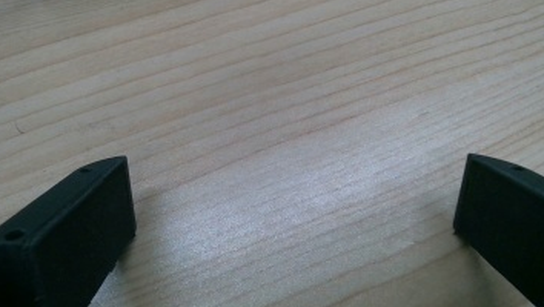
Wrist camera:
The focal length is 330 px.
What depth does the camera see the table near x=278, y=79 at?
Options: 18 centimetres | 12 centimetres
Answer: 12 centimetres
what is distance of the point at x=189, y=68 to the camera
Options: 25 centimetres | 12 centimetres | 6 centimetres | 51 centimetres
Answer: 12 centimetres
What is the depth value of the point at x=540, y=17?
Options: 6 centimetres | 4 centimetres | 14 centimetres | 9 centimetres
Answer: 14 centimetres
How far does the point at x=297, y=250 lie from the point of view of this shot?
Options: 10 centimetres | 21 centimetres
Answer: 10 centimetres
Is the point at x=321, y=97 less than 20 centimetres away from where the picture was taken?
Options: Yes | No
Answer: Yes
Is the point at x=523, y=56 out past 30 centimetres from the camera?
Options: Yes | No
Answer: No
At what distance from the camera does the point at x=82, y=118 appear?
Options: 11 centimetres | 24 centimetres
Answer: 11 centimetres
